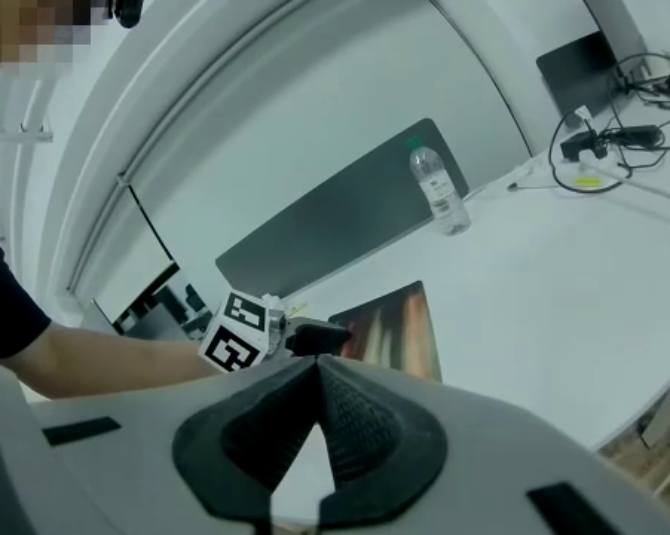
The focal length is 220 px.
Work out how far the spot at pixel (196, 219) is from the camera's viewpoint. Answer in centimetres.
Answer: It's 97.8 cm away.
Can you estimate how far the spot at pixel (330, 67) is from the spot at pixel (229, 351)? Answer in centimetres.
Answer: approx 97.8 cm
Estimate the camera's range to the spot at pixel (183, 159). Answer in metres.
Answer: Around 0.873 m.
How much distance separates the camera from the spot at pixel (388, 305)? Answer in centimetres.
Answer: That's 39.2 cm.
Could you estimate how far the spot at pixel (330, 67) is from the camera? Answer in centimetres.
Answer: 67.5 cm or so.
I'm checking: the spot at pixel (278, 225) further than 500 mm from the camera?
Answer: Yep
